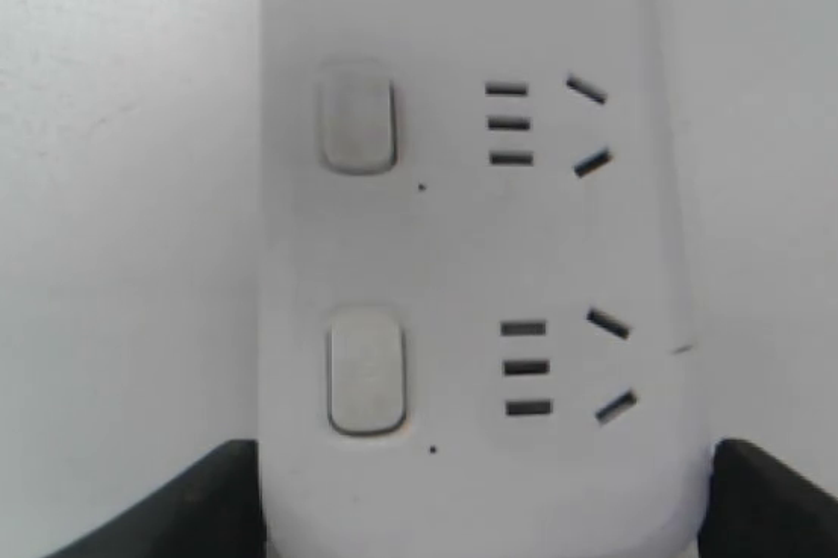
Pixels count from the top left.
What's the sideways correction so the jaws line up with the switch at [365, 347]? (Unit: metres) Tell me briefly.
Looks like 0.019 metres left.

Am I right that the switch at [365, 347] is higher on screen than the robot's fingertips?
Yes.

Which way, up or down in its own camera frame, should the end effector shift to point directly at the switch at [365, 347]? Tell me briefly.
Up, in the camera frame.

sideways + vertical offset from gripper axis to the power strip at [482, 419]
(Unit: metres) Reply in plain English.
Needs 0.002 metres left and 0.019 metres up to point at the power strip.

